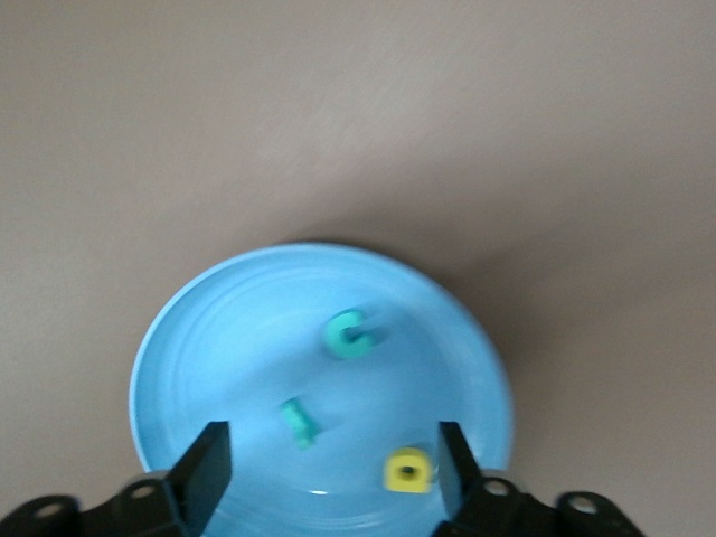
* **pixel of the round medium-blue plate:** [203, 337]
